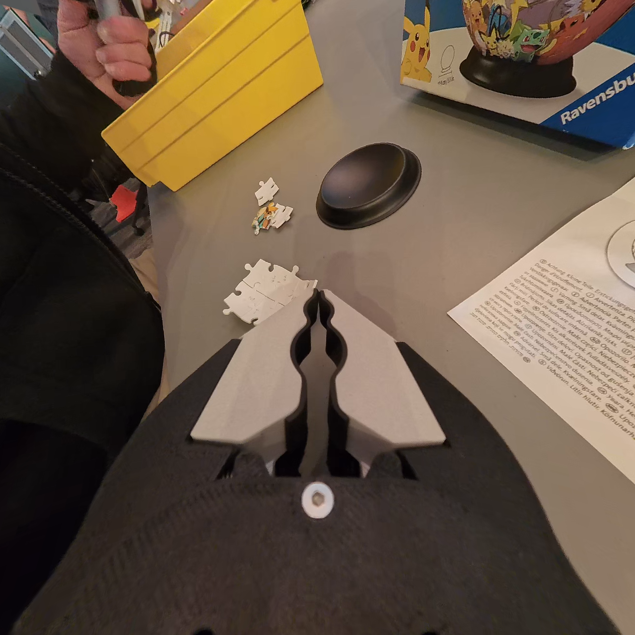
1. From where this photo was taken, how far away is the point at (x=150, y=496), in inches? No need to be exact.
2 in
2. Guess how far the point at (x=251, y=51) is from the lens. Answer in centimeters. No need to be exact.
30 cm
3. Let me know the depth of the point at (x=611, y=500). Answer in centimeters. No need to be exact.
10 cm
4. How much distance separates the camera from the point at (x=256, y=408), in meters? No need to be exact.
0.07 m
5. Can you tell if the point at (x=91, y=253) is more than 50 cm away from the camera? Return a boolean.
false
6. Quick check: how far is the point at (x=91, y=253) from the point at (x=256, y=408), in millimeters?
251 mm
